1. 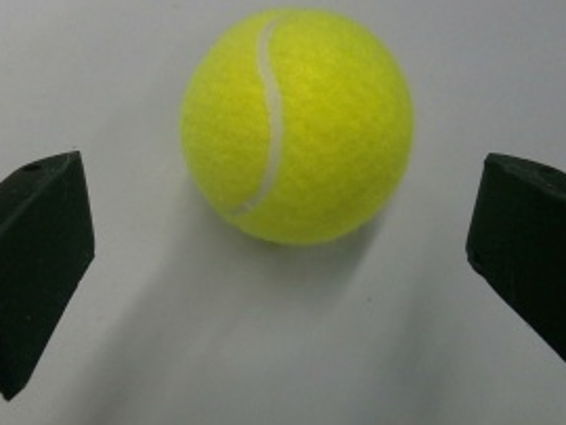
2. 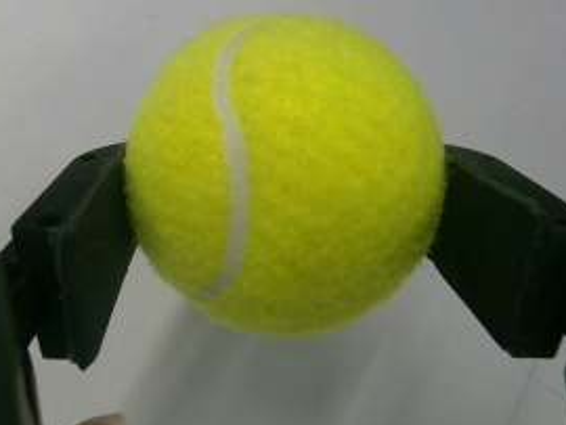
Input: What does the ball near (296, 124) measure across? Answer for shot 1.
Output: 0.061m
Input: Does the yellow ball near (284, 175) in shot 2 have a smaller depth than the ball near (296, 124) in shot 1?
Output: yes
